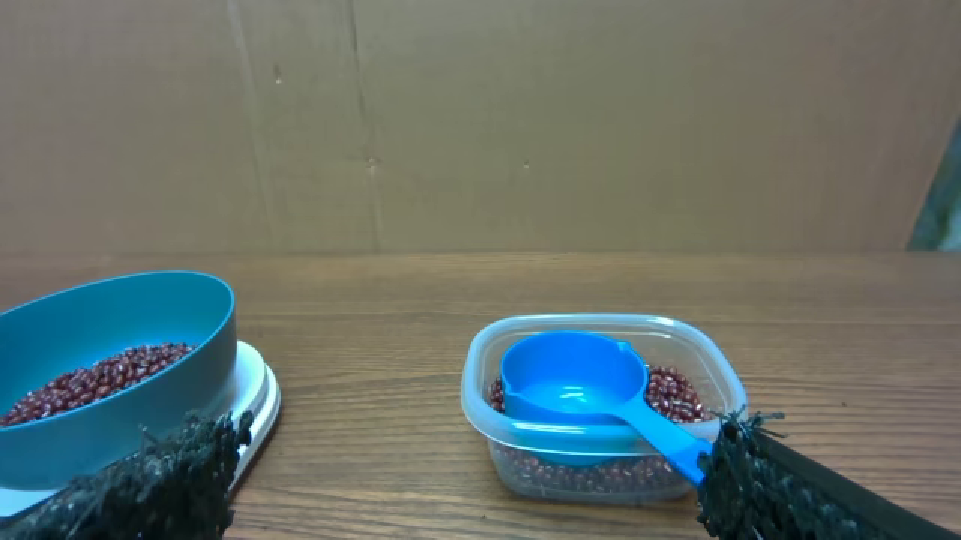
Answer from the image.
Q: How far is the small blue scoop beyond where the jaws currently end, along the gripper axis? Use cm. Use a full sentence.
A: The fingertips would draw even with the small blue scoop after a forward move of 20.1 centimetres.
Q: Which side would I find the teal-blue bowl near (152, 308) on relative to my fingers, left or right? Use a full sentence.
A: From the hand's current position, the teal-blue bowl is to the left.
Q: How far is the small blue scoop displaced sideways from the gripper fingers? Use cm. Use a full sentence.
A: Taken left-right from the claw, the small blue scoop is located 6.4 centimetres to the right.
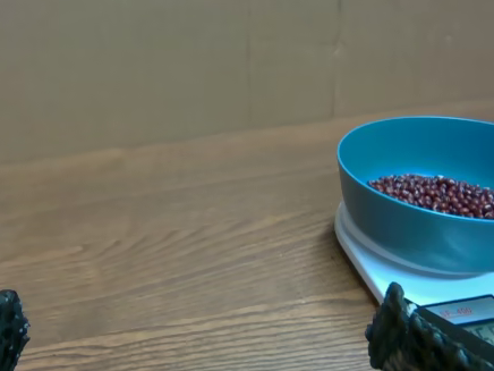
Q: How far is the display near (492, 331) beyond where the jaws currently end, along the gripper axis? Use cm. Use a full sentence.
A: The fingertips would draw even with the display near (492, 331) after a forward move of 10.5 centimetres.
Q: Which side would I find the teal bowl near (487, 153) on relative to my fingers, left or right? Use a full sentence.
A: From the hand's current position, the teal bowl is to the right.
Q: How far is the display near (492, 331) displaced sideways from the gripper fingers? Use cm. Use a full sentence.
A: Taken left-right from the claw, the display near (492, 331) is located 19.4 centimetres to the right.
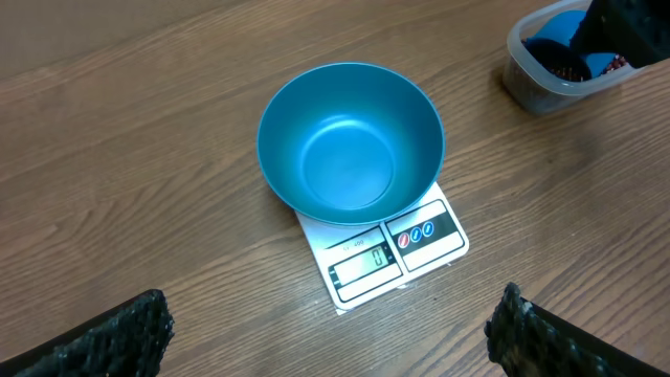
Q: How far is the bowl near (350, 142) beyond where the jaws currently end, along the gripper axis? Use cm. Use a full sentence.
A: The fingertips would draw even with the bowl near (350, 142) after a forward move of 28.6 centimetres.
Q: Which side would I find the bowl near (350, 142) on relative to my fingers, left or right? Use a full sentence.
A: From the hand's current position, the bowl near (350, 142) is to the right.
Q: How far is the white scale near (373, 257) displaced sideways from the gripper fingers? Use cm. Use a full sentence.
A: Taken left-right from the claw, the white scale is located 3.8 centimetres to the right.
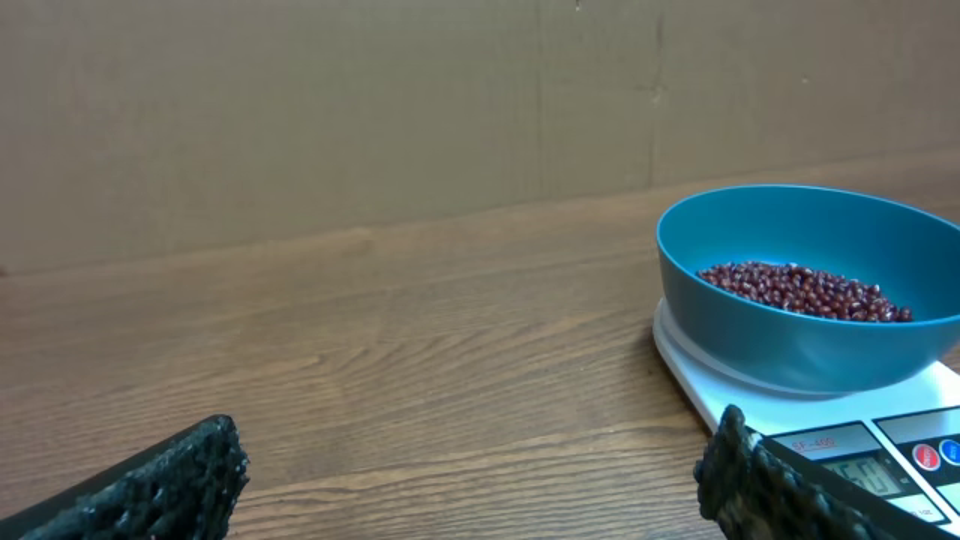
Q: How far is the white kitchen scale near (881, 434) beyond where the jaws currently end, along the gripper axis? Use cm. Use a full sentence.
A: The fingertips would draw even with the white kitchen scale after a forward move of 12.4 centimetres.
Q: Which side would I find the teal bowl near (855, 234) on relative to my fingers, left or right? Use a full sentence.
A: From the hand's current position, the teal bowl is to the right.
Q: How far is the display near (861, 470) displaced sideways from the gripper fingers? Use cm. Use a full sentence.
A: Taken left-right from the claw, the display near (861, 470) is located 19.4 centimetres to the right.
